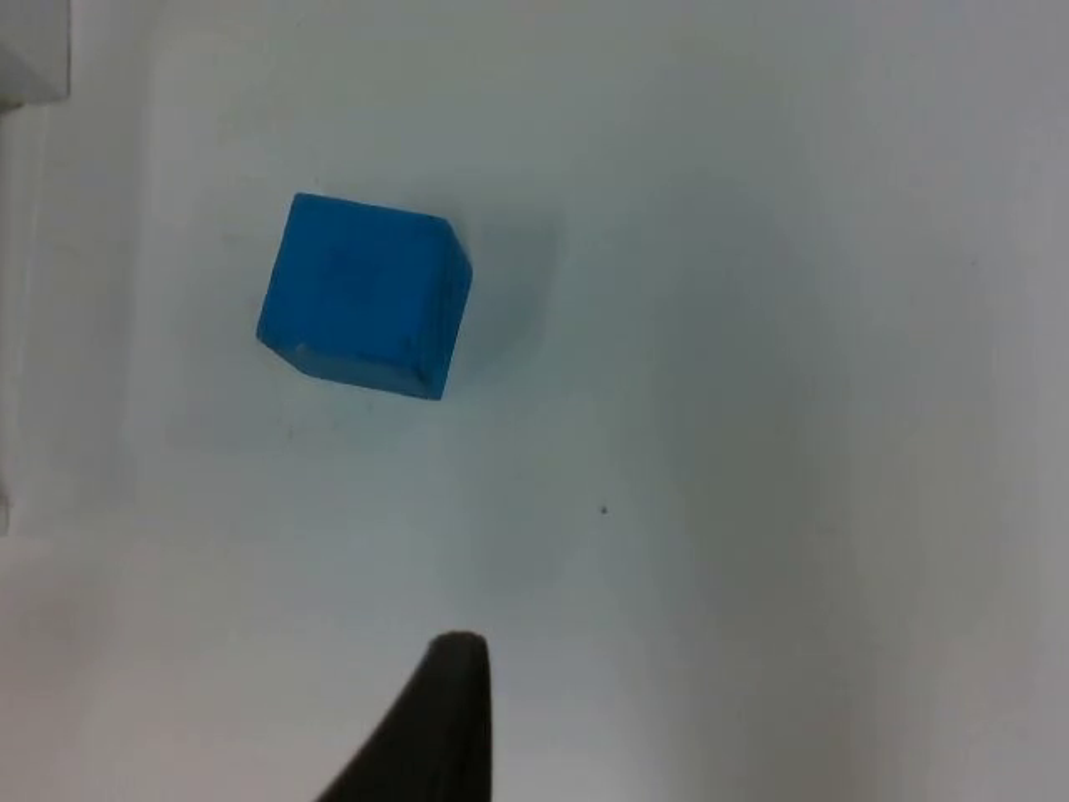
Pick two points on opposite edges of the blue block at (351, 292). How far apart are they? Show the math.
True span ≈ 6.5 cm
Endpoints: (273, 277), (461, 314)
Apparent span = √((461 - 273)² + (314 - 277)²) = 192 px
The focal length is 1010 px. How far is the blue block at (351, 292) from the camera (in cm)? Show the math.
Distance = focal length × true span / apparent span = 1010 × 6.5 / 192 = 34.2 cm
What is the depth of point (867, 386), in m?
0.34
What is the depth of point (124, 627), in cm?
35.2
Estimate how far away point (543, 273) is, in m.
0.36
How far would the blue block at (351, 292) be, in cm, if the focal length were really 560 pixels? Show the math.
Distance = focal length × true span / apparent span = 560 × 6.5 / 192 = 19.0 cm
